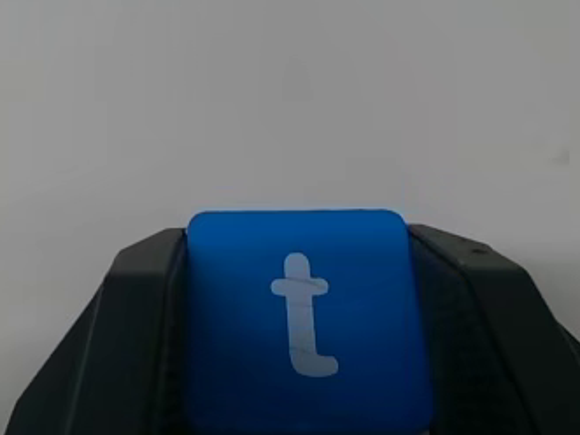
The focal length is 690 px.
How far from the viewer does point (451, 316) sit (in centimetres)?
8.0

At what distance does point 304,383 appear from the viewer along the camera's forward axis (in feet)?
0.282

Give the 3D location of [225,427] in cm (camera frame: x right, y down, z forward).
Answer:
(-0.8, 2.5, 8.3)

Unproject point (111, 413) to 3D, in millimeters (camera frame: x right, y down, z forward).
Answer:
(-16, 17, 61)

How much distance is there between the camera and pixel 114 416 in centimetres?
6.1

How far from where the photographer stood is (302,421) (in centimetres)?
8.4

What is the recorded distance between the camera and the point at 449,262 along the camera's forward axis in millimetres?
82

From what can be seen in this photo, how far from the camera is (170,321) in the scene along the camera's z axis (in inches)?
2.83

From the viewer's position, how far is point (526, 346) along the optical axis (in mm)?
69

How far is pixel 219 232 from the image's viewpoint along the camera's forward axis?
3.67 inches

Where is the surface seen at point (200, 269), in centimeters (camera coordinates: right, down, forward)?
(-1.2, 0.7, 9.1)

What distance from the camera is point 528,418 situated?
6.4cm
